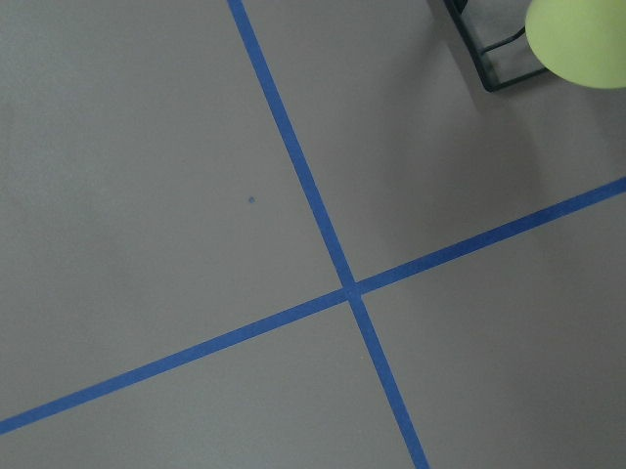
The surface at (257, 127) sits 0.342 metres from the camera.
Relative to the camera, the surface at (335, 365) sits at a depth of 0.344 metres.
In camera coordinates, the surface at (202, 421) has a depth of 0.352 metres.
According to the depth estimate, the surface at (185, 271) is 0.349 metres from the camera.
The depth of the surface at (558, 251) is 0.329 metres.
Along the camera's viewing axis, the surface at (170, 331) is 0.352 metres out.
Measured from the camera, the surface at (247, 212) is 0.344 metres away.
